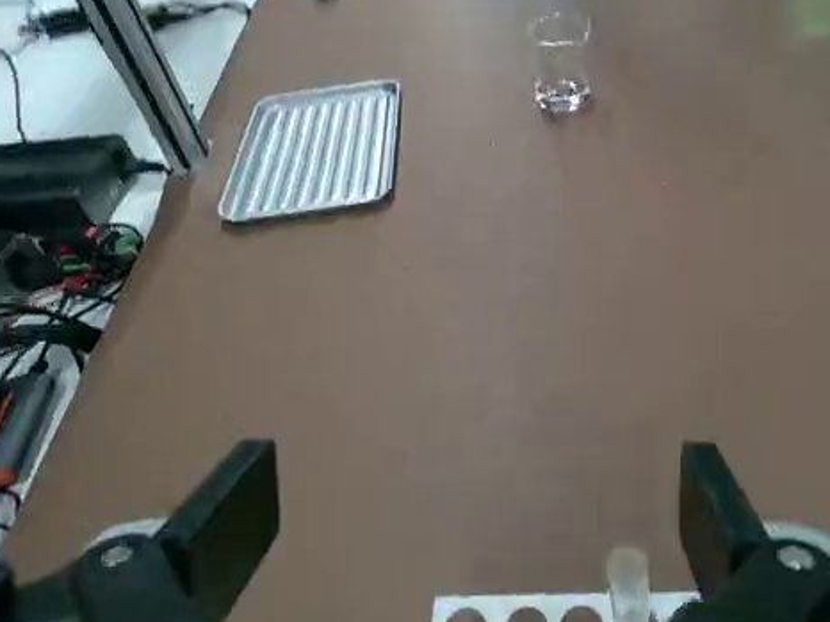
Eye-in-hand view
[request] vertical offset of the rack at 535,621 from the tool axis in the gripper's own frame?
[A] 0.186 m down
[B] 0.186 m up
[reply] A
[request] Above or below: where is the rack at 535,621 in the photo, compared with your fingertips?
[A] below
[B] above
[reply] A
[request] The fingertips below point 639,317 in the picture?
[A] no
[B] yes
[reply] B
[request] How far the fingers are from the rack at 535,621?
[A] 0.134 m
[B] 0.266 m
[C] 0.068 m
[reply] B
